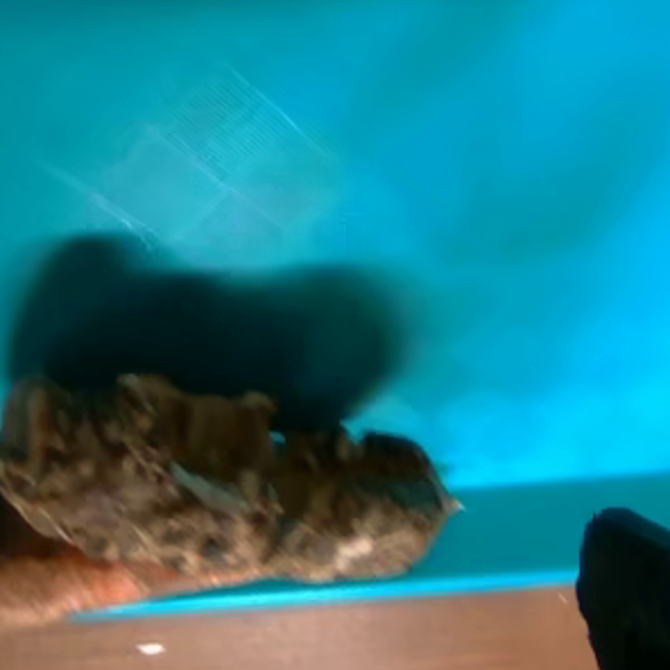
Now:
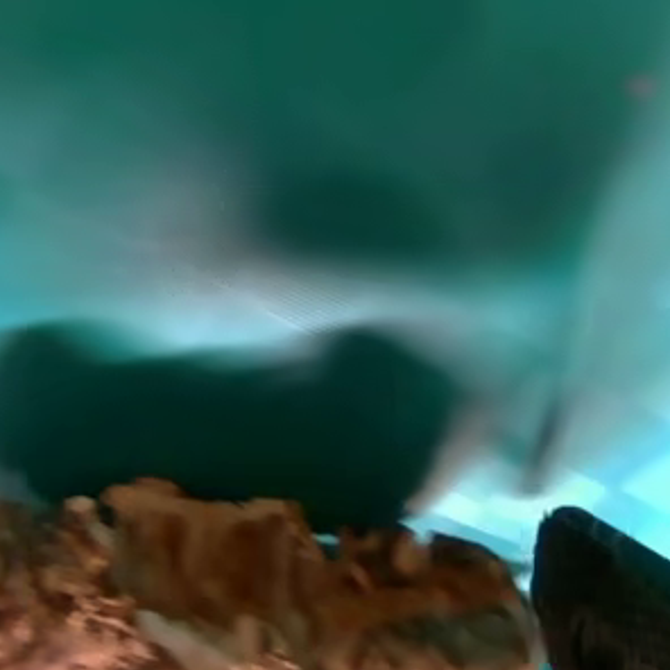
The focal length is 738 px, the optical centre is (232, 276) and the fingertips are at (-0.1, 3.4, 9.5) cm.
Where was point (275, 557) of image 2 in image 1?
[259, 437]
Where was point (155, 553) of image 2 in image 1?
[167, 427]
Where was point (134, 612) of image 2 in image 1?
[169, 462]
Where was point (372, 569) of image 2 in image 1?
[320, 455]
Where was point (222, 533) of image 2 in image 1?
[221, 414]
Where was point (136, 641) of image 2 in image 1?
[169, 483]
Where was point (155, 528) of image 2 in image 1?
[168, 408]
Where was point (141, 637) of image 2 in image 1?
[173, 480]
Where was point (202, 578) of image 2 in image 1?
[206, 446]
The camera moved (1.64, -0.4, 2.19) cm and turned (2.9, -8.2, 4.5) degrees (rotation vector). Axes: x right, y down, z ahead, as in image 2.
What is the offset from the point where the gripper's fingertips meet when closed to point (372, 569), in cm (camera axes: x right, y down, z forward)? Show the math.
Same point in image 1: (320, 455)
Lens distortion: small
Corrected for the turn = (320, 455) rotated by (-2.9, 8.2, -4.5) degrees = (448, 489)
Disparity in y = 489 - 569 = -80 px
Pixels from centre = 489 - 276 = 213 px
Depth = (focal length * move down - pixels from centre * move ahead) / disparity = (738 * (-0.4) - 213 * 2.19) / (-80) = (-295.2 - 466.47) / (-80) = -761.67 / (-80) = 9.5 cm
Right of the camera = (x - centre x) * depth / focal length = (372 - 232) * 9.5 / 738 = 1.8 cm
Down from the camera = (y - centre y) * depth / focal length = (569 - 276) * 9.5 / 738 = 3.8 cm
From the fingertips = (right, down, depth) - fingertips = (1.8, 3.8, 9.5) - (-0.1, 3.4, 9.5) = (1.9, 0.4, 0.0) cm
Is that point where the fingertips would close? yes
